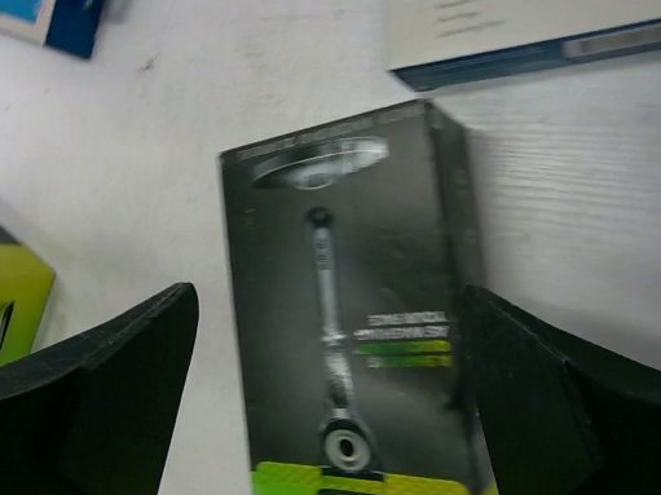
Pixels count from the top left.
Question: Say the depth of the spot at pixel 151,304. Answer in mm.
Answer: 124 millimetres.

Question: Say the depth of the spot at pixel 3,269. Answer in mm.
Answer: 340 millimetres.

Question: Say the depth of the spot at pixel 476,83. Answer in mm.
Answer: 222 millimetres.

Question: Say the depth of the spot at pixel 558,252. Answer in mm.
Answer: 207 millimetres.

